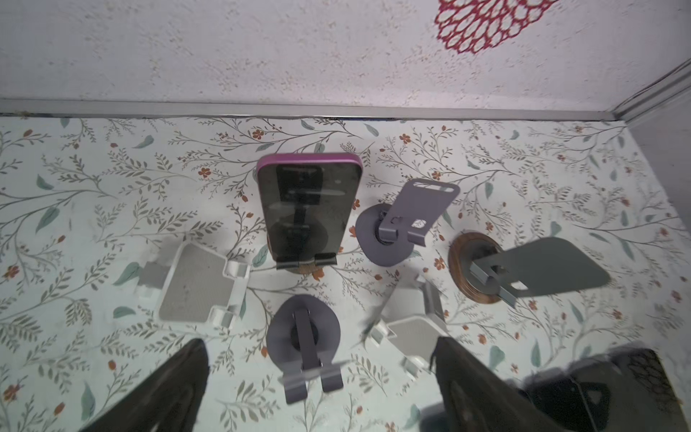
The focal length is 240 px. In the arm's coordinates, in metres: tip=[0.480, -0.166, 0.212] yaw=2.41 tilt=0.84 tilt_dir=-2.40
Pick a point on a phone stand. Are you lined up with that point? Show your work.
Phone stand: pixel (392, 227)
Spot straight below the gripper: (303, 329)
Offset right in the image ≈ 0.100 m
Offset up in the image ≈ 0.102 m
Image right, in the arm's axes = (cos(yaw), sin(yaw)) = (cos(2.41), sin(2.41)) = (-0.744, 0.668)
Image up, in the arm's axes = (-sin(yaw), cos(yaw)) = (-0.668, -0.744)
Move = offset right × image right + offset up × image up = 0.100 × (-0.744, 0.668) + 0.102 × (-0.668, -0.744) = (-0.143, -0.009) m
Target = tip + move = (0.480, -0.166) + (-0.143, -0.009) = (0.337, -0.175) m
Distance to move = √((-0.143)² + (-0.009)²) = 0.143 m
Lined up (within 0.02 m)? 0.143 ≥ 0.02, so no
